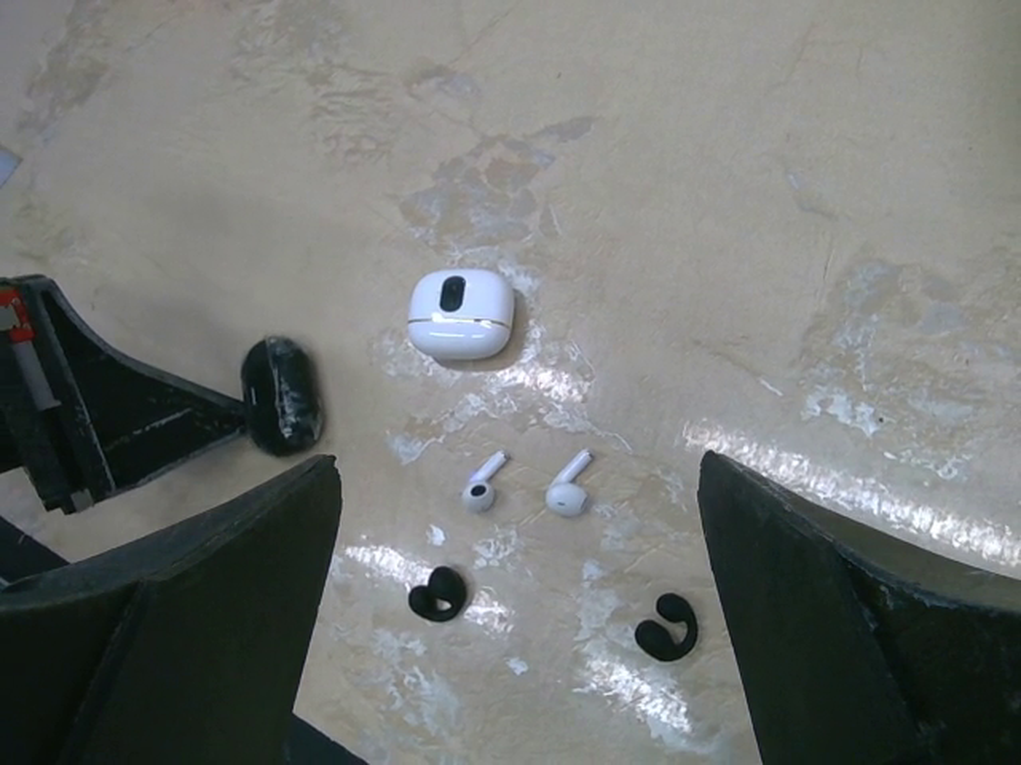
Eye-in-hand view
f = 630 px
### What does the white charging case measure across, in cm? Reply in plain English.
Roughly 5.2 cm.

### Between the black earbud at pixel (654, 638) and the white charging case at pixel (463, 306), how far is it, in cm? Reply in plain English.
Estimated: 17.0 cm.

